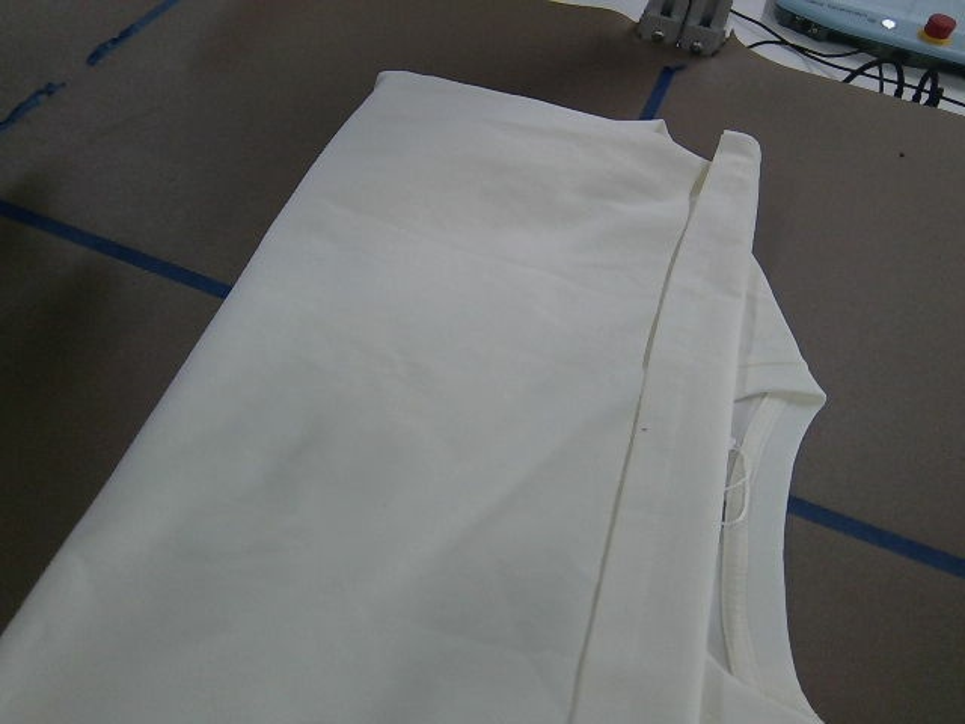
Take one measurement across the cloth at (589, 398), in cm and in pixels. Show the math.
Physical size ≈ 34.3 cm
Endpoints: (163, 398), (821, 398)
Size in the image = 821 − 163 = 658 px
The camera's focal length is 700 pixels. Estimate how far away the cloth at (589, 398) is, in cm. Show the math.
Depth = focal length × physical size ÷ size in the image = 700 × 34.3 ÷ 658 = 36.5 cm
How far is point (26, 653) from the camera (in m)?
0.274
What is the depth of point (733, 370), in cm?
38.4
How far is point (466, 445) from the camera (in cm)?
34.5
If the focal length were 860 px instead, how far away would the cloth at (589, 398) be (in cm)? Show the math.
Depth = focal length × physical size ÷ size in the image = 860 × 34.3 ÷ 658 = 44.8 cm
